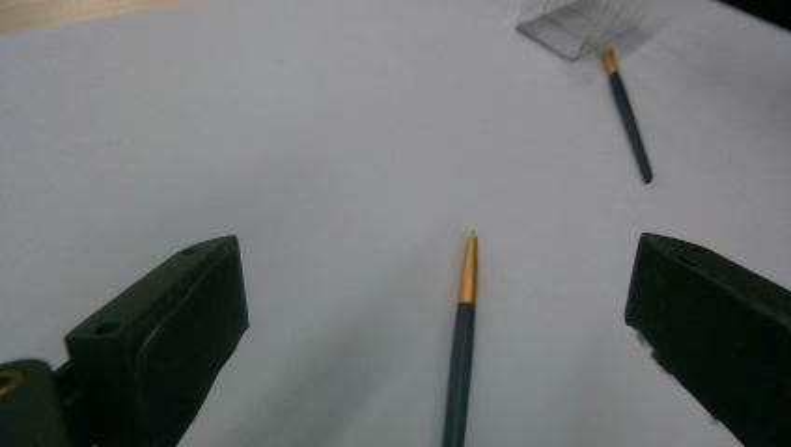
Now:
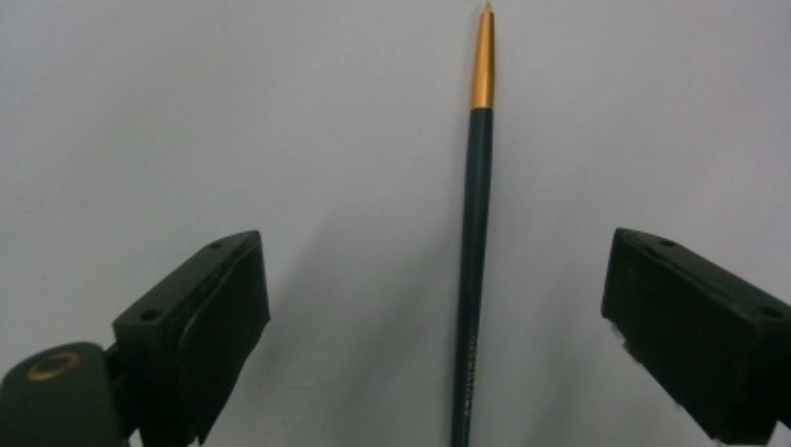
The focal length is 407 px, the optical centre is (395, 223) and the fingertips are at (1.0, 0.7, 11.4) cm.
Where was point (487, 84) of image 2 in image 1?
[471, 286]
